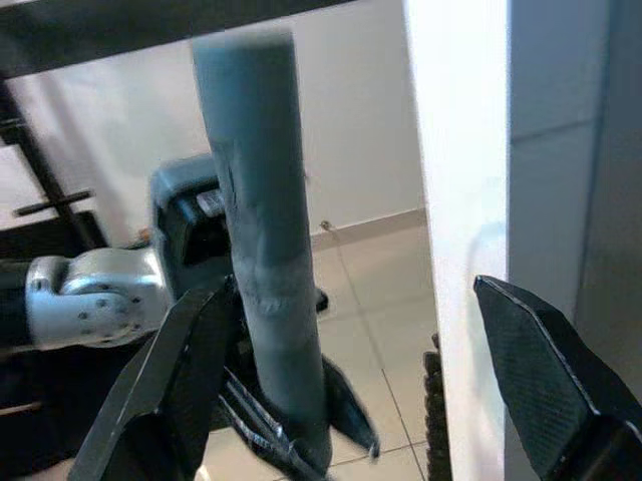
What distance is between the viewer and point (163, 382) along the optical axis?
0.224 feet

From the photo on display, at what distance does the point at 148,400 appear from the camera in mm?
66

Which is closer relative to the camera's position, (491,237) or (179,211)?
(179,211)

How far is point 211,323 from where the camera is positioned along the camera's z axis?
87 millimetres

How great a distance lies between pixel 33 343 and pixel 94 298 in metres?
0.05

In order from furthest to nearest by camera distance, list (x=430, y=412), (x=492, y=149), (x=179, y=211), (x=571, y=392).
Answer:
(x=430, y=412)
(x=492, y=149)
(x=179, y=211)
(x=571, y=392)

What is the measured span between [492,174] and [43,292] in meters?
0.27

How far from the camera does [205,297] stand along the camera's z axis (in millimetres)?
89

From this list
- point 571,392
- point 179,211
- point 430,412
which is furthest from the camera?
point 430,412

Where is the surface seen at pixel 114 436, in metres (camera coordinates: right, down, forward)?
(-0.031, 0.031, 0.061)

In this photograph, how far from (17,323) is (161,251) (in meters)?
0.11

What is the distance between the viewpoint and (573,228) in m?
0.22

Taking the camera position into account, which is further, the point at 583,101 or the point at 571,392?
the point at 583,101

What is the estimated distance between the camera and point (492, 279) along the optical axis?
10.9 cm

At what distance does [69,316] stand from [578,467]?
258 millimetres

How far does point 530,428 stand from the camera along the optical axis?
8.1cm

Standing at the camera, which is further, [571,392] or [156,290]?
[156,290]

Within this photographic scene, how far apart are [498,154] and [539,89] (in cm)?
3.6

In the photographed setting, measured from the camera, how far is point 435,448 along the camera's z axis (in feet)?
2.06

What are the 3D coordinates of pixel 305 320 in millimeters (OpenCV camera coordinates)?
(-5, 25, 121)

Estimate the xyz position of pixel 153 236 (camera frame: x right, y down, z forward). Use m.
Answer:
(-0.088, 0.001, 0.214)

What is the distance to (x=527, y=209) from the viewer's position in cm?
22.3
